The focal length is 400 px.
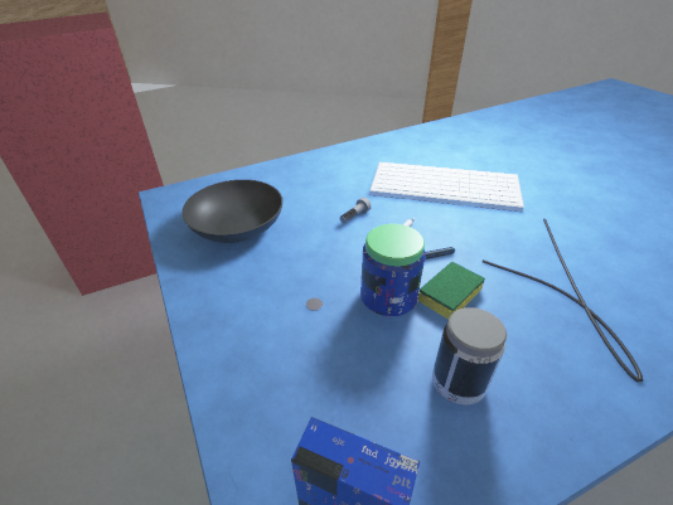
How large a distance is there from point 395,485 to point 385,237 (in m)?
0.343

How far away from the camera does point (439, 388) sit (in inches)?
19.76

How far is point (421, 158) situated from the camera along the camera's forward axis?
999 mm

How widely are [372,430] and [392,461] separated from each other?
0.630 feet

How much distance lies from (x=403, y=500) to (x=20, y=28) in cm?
192.4

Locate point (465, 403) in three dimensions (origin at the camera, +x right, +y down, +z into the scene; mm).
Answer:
(153, 181, 492)

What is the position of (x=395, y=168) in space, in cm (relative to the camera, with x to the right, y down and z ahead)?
(13.1, -19.2, 92.6)

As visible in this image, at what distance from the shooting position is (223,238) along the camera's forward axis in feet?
2.258

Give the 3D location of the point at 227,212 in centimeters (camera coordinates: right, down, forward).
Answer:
(-22.5, -8.3, 81.5)

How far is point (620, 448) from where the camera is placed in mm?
463

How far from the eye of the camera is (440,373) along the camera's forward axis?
1.603 feet

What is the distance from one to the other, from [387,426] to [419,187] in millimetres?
527

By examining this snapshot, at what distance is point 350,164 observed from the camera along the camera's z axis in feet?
3.211

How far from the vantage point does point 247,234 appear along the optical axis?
695 mm

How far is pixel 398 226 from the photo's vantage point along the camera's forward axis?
589 mm

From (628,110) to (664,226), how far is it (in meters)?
0.600

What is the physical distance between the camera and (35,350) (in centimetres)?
163.8
